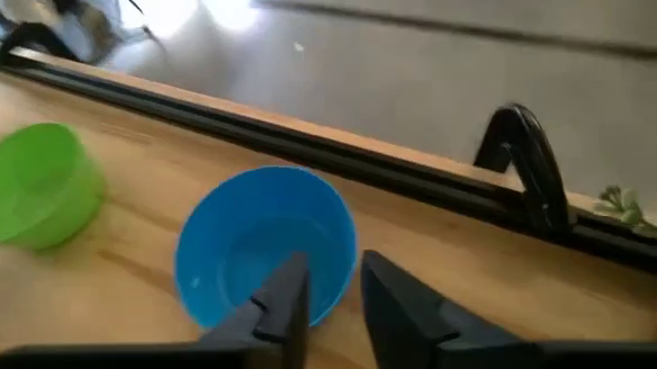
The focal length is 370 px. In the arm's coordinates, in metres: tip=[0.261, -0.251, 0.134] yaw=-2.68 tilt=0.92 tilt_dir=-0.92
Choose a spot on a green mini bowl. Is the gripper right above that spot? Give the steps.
Green mini bowl: pixel (25, 200)
Spot straight below the gripper: (372, 346)
Offset right in the image ≈ -0.316 m
Offset up in the image ≈ 0.137 m
Image right, in the arm's axes = (cos(yaw), sin(yaw)) = (cos(-2.68), sin(-2.68)) = (-0.895, -0.445)
Image up, in the arm's axes = (-sin(yaw), cos(yaw)) = (0.445, -0.895)
Move = offset right · image right + offset up · image up = -0.316 · (-0.895, -0.445) + 0.137 · (0.445, -0.895) = (0.344, 0.018) m
Goal = tip + move = (0.261, -0.251) + (0.344, 0.018) = (0.605, -0.233) m
Distance to move = √(0.344² + 0.018²) = 0.344 m
Lined up (within 0.02 m)? 0.344 ≥ 0.02, so no
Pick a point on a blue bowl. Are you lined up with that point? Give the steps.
Blue bowl: pixel (272, 213)
Spot straight below the gripper: (372, 346)
Offset right in the image ≈ -0.067 m
Offset up in the image ≈ 0.097 m
Image right, in the arm's axes = (cos(yaw), sin(yaw)) = (cos(-2.68), sin(-2.68)) = (-0.895, -0.445)
Image up, in the arm's axes = (-sin(yaw), cos(yaw)) = (0.445, -0.895)
Move = offset right · image right + offset up · image up = -0.067 · (-0.895, -0.445) + 0.097 · (0.445, -0.895) = (0.103, -0.057) m
Goal = tip + move = (0.261, -0.251) + (0.103, -0.057) = (0.364, -0.308) m
Distance to move = √(0.103² + (-0.057)²) = 0.118 m
Lined up (within 0.02 m)? 0.118 ≥ 0.02, so no
